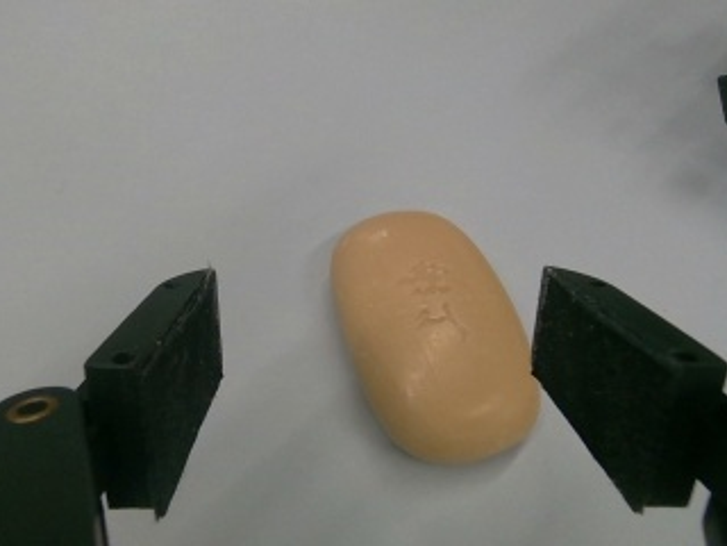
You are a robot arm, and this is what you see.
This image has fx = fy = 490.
Can you tell how far point <253, 212> is from the camera?
1) 209 millimeters
2) 114 millimeters
Answer: 1)
Can you tell how far point <439, 253> is from the camera?
1) 305 millimeters
2) 56 millimeters
3) 173 millimeters
4) 98 millimeters
Answer: 3)
Can you tell how far point <26, 242> is from the camera?
1) 46 millimeters
2) 93 millimeters
3) 393 millimeters
4) 192 millimeters
Answer: 4)
Can you tell how far point <237, 353> is from the camera?
1) 173 millimeters
2) 78 millimeters
3) 116 millimeters
4) 256 millimeters
Answer: 1)
Can you tell how far point <482, 344> is from the camera?
1) 678 millimeters
2) 1419 millimeters
3) 324 millimeters
4) 155 millimeters
Answer: 4)
Can you tell how far point <619, 262> is from the camera?
1) 208 millimeters
2) 98 millimeters
Answer: 1)
